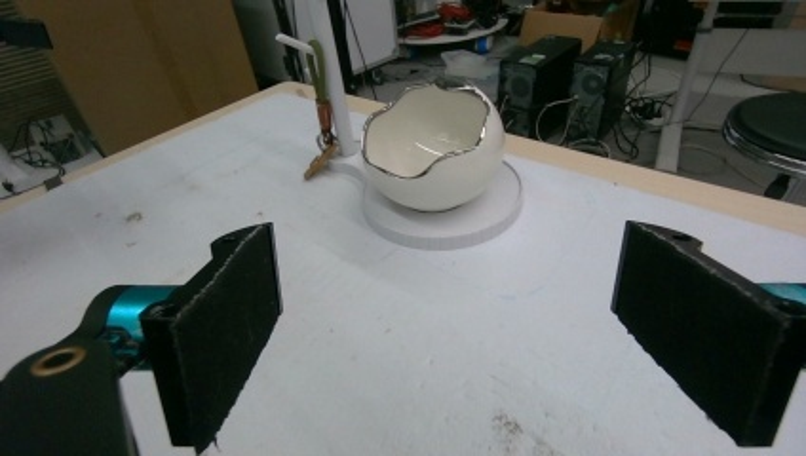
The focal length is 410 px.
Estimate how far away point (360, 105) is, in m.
0.695
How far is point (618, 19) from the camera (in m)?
2.283
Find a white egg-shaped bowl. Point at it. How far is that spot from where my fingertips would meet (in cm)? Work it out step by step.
Where the fingertips would meet: at (435, 251), depth ≈ 11.2 cm
White egg-shaped bowl: at (432, 139), depth ≈ 42.3 cm
Forward = object depth − fingertip depth = 42.3 − 11.2 = 31.1 cm
Right of the fingertips ≈ 2.2 cm
Down from the fingertips ≈ -9.6 cm
Distance = √(forward² + right² + down²) = √(31.1² + 2.2² + (-9.6)²) = 32.6 cm
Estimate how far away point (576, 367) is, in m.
0.275
